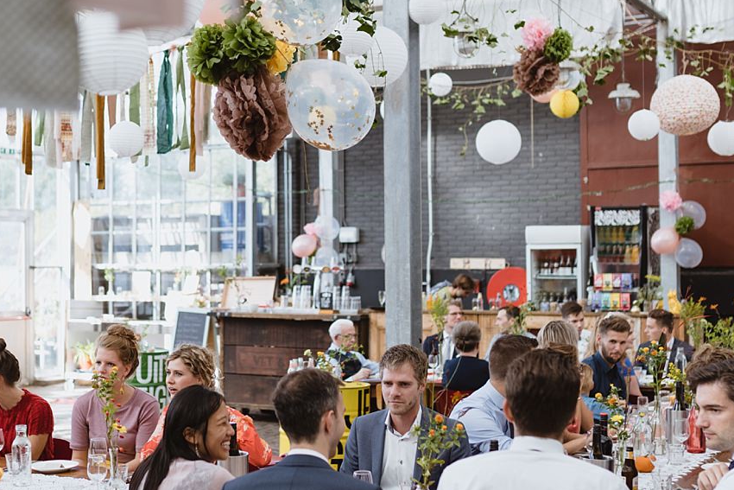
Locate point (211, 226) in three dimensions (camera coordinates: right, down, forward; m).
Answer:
(-2.36, -0.27, 16.12)

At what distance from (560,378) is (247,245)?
44.1 ft

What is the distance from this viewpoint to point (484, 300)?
1407 cm

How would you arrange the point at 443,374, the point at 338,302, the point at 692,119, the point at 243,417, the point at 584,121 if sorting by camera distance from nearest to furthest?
the point at 243,417 → the point at 443,374 → the point at 692,119 → the point at 338,302 → the point at 584,121

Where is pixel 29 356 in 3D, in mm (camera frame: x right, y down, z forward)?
(-4931, 1631, 15378)

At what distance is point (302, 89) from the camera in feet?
14.2

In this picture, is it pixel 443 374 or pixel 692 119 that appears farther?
pixel 692 119

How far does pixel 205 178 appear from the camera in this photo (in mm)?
16174

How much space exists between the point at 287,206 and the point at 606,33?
21.1 feet

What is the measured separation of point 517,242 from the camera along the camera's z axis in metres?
15.1

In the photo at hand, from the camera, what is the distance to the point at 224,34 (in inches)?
160

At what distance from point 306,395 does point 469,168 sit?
41.3ft

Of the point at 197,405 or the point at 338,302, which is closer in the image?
the point at 197,405

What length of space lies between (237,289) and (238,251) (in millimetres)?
1395

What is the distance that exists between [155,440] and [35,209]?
12219 mm

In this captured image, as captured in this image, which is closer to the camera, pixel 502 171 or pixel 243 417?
pixel 243 417

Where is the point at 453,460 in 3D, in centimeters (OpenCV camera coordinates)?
(34, 84, 424)

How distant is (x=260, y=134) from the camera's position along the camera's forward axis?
4.30 metres

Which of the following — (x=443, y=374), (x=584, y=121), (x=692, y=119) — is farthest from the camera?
(x=584, y=121)

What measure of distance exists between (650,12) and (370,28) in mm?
7994

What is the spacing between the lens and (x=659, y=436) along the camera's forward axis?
16.5ft

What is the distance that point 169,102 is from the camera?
7105mm

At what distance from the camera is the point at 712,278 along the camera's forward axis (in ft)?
44.6
